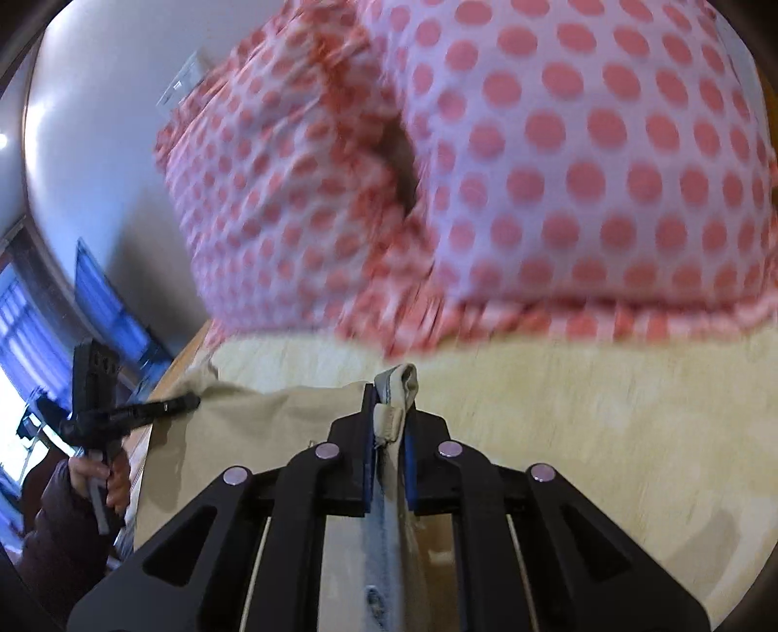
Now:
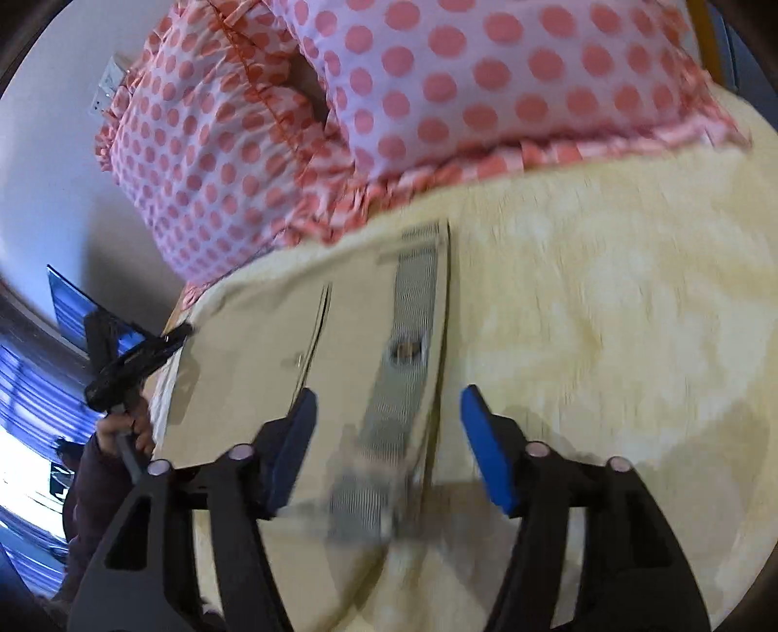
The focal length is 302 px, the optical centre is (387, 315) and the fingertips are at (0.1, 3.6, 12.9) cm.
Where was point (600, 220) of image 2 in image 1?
[673, 419]
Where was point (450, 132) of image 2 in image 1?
[553, 278]
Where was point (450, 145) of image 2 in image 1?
[547, 290]
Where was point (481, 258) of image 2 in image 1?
[558, 441]
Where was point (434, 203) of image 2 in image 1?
[516, 354]
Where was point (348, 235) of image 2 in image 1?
[413, 356]
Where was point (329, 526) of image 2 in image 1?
out of view
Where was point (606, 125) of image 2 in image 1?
[698, 300]
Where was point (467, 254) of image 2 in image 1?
[544, 432]
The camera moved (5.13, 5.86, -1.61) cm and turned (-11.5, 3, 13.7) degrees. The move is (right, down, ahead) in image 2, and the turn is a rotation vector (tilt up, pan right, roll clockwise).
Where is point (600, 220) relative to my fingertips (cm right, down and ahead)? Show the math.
Same point in image 1: (673, 419)
Lens distortion: too large to triangulate
Estimated depth ≈ 15.1 cm
Right of the camera ≈ 13.7 cm
Down from the camera ≈ -6.1 cm
From the fingertips = (right, down, depth) − fingertips = (13.7, -6.1, 15.1) − (0.1, 3.6, 12.9) = (13.6, -9.7, 2.2) cm
Between the fingers? no
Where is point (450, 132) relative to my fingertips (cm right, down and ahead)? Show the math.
Same point in image 1: (553, 278)
Lens distortion: too large to triangulate
Estimated depth ≈ 22.5 cm
Right of the camera ≈ 5.5 cm
Down from the camera ≈ -16.0 cm
From the fingertips = (right, down, depth) − fingertips = (5.5, -16.0, 22.5) − (0.1, 3.6, 12.9) = (5.4, -19.6, 9.6) cm
Between the fingers? no
